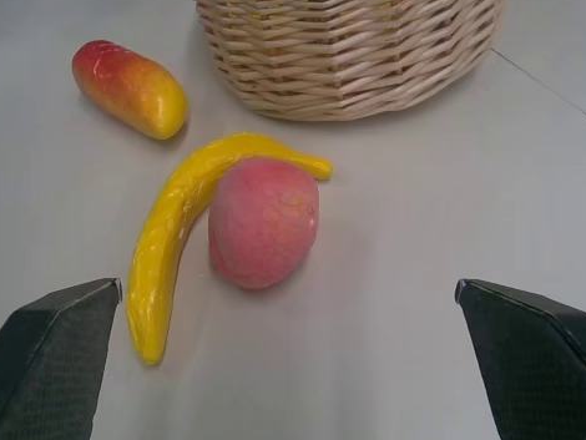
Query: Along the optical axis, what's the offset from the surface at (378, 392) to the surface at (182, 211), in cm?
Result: 3.5 centimetres
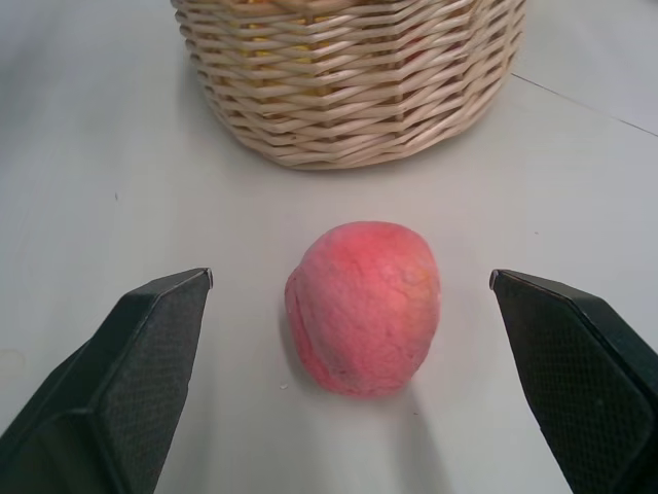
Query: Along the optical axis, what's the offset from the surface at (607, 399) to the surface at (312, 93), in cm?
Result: 13.2 centimetres
